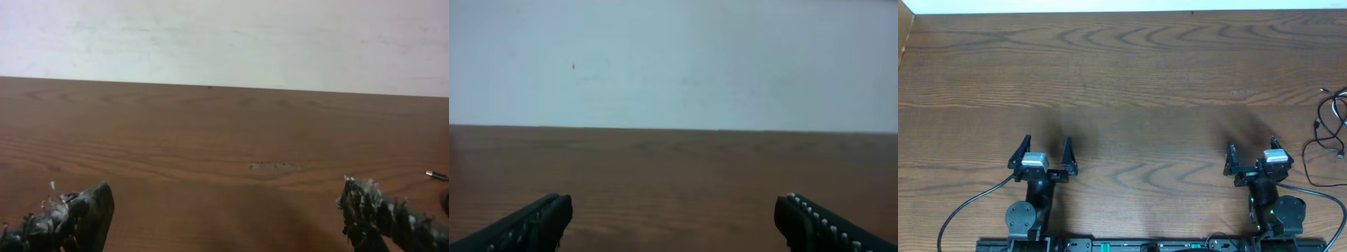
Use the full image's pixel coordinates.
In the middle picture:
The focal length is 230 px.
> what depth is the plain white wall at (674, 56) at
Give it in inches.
Roughly 22.0 inches.
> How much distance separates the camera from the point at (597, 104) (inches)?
Roughly 23.4 inches.
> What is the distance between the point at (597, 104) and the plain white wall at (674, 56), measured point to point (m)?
Roughly 0.232 meters.
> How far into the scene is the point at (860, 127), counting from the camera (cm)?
Roughly 67.5 centimeters.
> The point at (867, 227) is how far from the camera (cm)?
Roughly 35.2 centimeters.
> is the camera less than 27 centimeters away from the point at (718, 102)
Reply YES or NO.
NO.
